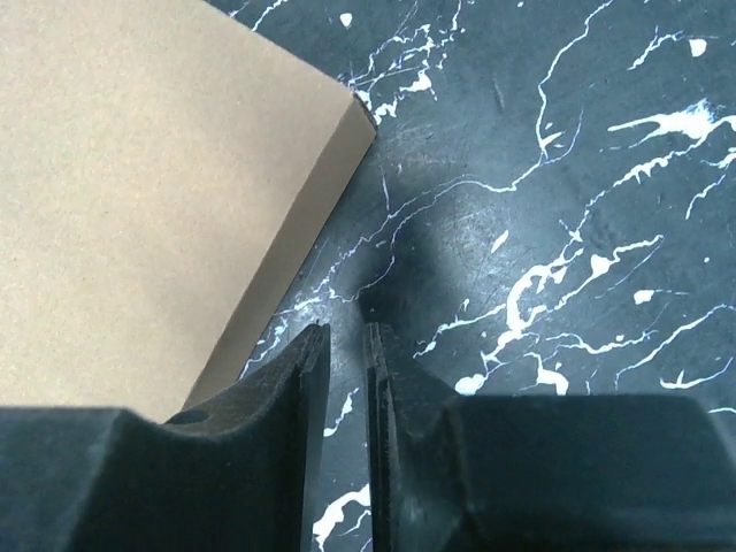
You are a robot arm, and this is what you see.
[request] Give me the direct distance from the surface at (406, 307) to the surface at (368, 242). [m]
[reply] about 0.031 m
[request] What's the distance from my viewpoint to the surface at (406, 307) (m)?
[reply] about 0.185 m
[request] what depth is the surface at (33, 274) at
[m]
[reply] about 0.132 m
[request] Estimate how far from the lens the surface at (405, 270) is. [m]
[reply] about 0.183 m
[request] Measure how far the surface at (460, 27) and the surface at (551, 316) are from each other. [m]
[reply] about 0.115 m
